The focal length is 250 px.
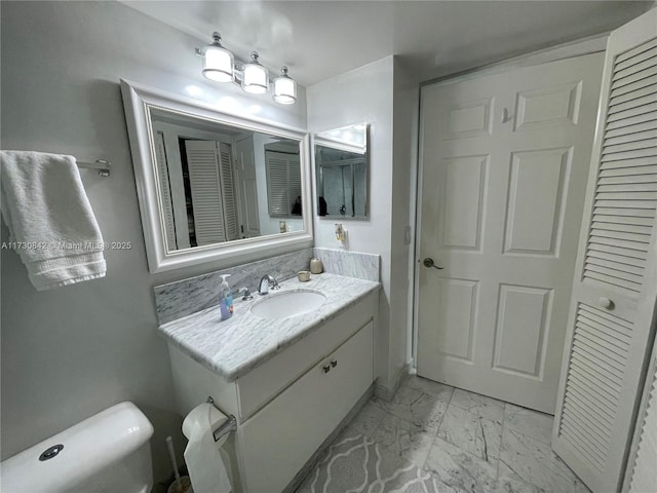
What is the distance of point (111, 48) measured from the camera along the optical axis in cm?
90

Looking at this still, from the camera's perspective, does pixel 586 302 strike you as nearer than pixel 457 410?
Yes

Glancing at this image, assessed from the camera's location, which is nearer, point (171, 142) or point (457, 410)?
point (171, 142)

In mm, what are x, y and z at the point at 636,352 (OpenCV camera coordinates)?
(1133, 390, 936)

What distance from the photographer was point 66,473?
2.41ft

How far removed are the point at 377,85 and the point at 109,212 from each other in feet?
4.58

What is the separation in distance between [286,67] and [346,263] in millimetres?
1177

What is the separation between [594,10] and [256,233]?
70.9 inches

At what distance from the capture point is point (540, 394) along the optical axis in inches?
60.7

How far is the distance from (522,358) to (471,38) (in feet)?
5.85

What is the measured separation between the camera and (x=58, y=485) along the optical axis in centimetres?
71

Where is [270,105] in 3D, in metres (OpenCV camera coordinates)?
(-0.33, -0.80, 1.45)

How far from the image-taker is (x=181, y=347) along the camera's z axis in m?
0.97

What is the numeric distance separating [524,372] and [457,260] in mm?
784

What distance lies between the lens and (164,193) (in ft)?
3.53

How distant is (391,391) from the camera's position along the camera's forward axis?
1700mm

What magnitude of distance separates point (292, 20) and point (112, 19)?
0.64 metres

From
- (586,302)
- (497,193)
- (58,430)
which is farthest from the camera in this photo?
(497,193)

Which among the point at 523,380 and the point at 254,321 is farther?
the point at 523,380

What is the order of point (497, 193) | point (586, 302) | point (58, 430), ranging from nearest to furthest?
1. point (58, 430)
2. point (586, 302)
3. point (497, 193)

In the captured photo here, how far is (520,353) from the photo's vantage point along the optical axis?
1550mm

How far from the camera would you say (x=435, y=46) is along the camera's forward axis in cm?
127

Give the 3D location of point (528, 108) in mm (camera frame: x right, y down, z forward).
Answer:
(1045, -723, 1334)
